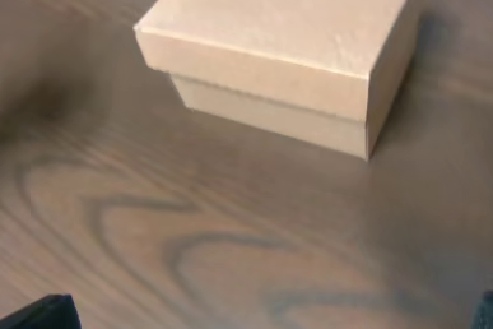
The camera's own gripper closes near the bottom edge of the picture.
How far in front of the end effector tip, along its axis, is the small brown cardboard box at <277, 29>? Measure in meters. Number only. 0.240
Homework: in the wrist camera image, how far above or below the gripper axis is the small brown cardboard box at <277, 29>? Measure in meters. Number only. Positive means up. 0.041
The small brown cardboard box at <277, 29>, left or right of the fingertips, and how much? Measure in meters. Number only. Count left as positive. -0.002
